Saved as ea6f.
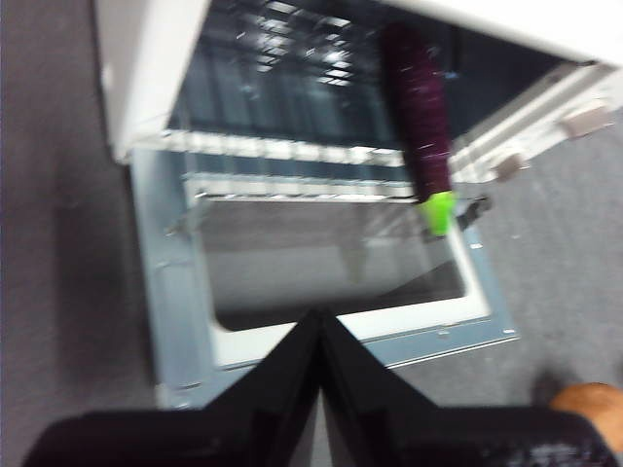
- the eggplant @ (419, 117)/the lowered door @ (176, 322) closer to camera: the lowered door
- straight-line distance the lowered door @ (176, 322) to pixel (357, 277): 0.17m
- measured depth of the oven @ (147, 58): 0.20m
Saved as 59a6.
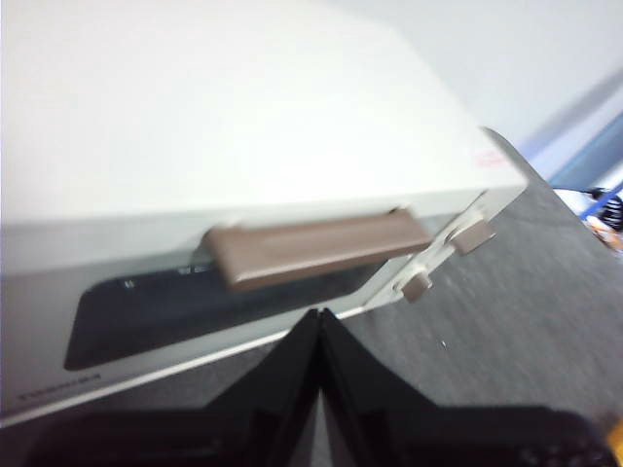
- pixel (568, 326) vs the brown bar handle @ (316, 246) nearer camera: the brown bar handle @ (316, 246)
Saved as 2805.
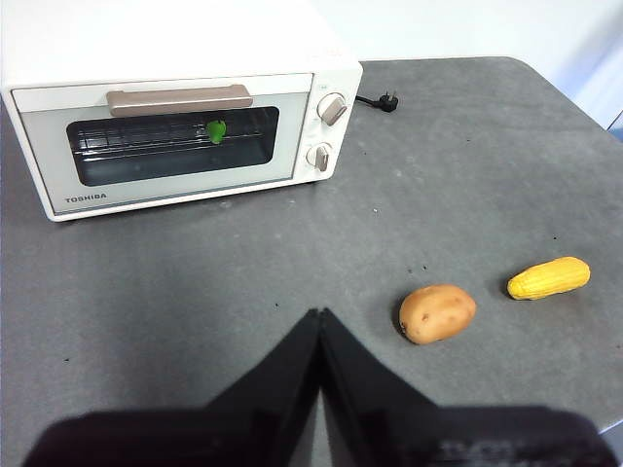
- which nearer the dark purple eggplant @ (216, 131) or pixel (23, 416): pixel (23, 416)
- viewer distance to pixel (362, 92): 0.87m
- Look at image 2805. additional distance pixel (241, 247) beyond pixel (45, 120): 0.16m
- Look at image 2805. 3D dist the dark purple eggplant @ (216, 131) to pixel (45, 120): 0.18m
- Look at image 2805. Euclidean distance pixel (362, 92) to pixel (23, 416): 0.73m
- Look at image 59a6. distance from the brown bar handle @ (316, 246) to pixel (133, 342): 0.12m
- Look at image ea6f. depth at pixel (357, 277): 0.38m
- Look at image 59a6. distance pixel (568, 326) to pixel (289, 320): 0.49m
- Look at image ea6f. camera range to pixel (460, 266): 0.38m
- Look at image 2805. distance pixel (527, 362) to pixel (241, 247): 0.38m
